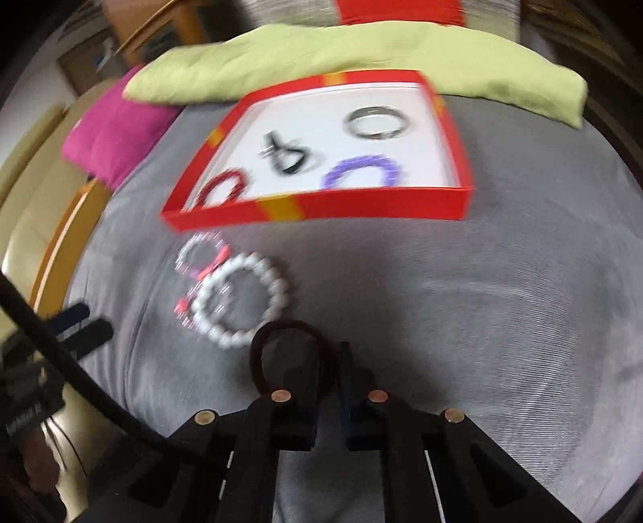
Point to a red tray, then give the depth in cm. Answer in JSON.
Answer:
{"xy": [322, 209], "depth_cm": 16.4}

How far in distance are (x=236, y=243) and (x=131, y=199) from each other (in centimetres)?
29.9

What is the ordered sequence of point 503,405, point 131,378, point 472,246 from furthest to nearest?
point 131,378, point 472,246, point 503,405

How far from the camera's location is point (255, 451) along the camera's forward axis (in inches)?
2.07

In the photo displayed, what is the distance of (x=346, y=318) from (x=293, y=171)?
136 millimetres

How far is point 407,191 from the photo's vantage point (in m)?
0.14

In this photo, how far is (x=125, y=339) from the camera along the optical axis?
18.0 cm

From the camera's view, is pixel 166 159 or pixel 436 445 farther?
pixel 166 159

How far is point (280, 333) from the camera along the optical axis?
145 millimetres

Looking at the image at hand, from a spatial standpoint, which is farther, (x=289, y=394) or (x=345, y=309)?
(x=345, y=309)

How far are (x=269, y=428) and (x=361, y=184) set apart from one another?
0.560 feet

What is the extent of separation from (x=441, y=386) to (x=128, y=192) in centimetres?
51.3

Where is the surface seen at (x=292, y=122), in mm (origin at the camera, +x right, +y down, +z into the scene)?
(-40, -196, 253)

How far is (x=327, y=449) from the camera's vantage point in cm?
11.3

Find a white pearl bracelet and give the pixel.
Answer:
(241,300)

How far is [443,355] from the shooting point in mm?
119

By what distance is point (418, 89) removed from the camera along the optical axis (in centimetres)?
24.2

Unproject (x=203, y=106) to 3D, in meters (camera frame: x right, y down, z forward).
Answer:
(-0.261, -0.377, 0.378)

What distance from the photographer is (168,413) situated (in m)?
0.14

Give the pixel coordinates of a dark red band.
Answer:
[289,356]
